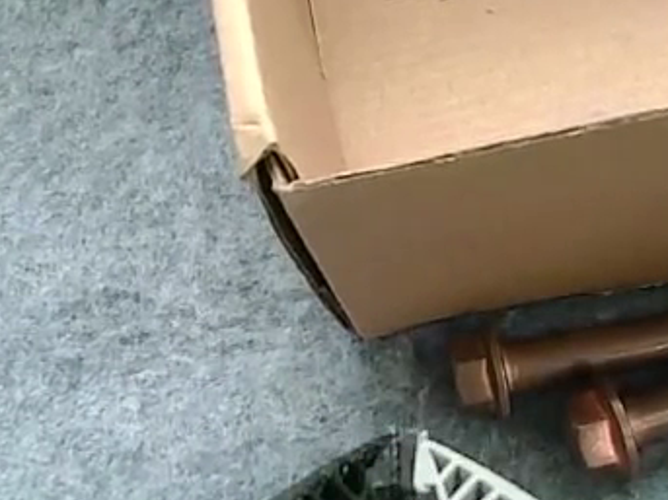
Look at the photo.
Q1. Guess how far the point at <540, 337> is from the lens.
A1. 147 mm

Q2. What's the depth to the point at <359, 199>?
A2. 117 mm

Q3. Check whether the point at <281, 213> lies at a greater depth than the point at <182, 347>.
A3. No

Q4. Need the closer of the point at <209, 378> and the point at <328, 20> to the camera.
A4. The point at <209, 378>

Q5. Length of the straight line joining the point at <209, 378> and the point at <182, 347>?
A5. 8 mm

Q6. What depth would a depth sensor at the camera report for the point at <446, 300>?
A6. 148 mm

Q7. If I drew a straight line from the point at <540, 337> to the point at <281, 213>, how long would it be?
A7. 53 mm

